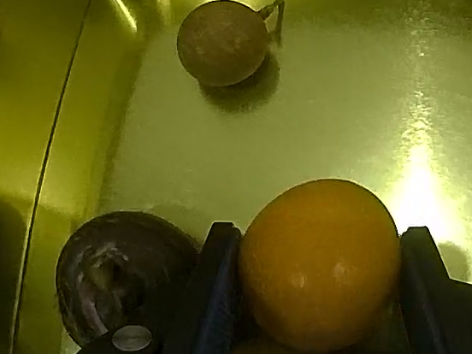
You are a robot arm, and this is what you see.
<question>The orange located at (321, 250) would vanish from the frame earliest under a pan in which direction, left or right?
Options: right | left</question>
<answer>left</answer>
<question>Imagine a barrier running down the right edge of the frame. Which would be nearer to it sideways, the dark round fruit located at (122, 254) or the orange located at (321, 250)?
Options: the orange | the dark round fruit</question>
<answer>the orange</answer>
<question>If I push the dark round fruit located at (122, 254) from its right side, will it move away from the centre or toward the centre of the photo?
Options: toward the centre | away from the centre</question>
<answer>away from the centre</answer>
